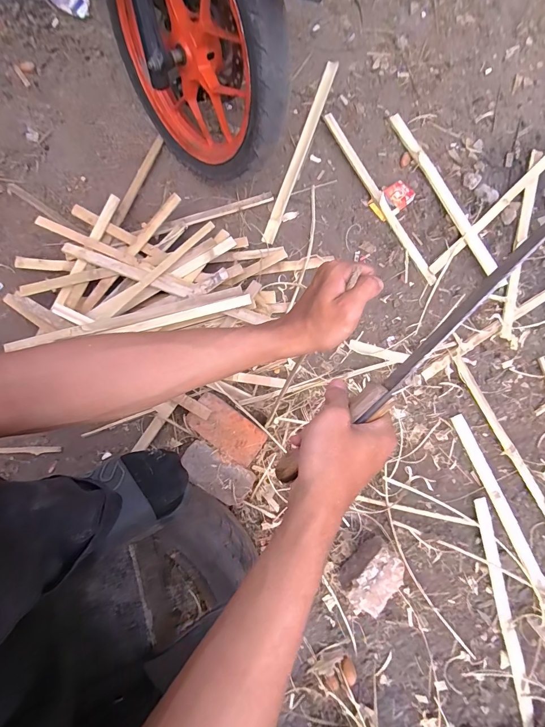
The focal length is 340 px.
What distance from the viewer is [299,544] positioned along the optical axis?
9.70 inches

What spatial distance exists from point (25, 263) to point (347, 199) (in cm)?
82.5

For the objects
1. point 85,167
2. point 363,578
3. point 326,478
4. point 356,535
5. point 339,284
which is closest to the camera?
point 326,478

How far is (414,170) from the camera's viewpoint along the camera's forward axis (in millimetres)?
899

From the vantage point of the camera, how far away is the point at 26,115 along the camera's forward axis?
928mm

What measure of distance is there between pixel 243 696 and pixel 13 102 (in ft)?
4.47

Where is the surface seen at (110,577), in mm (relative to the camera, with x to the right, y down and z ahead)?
(-225, 297, 474)

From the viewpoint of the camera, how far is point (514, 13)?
40.99 inches

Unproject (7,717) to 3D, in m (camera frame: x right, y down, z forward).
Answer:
(-0.219, 0.291, 0.281)

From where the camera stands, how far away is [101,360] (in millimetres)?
296

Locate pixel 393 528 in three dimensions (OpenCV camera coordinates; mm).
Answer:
(266, 363, 750)

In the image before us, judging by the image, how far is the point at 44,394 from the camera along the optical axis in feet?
0.91

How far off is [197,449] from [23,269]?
0.62m

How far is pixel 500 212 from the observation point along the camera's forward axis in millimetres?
868

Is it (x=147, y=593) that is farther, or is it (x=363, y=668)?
(x=363, y=668)

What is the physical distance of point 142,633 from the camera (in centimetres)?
46.5

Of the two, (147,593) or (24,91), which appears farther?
(24,91)

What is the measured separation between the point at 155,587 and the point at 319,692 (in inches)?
18.09

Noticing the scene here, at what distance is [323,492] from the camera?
26.4 centimetres

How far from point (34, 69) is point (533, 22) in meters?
1.46

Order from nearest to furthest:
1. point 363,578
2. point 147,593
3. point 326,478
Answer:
point 326,478 → point 147,593 → point 363,578

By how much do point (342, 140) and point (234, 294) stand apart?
545 mm

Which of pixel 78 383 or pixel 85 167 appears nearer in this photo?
pixel 78 383
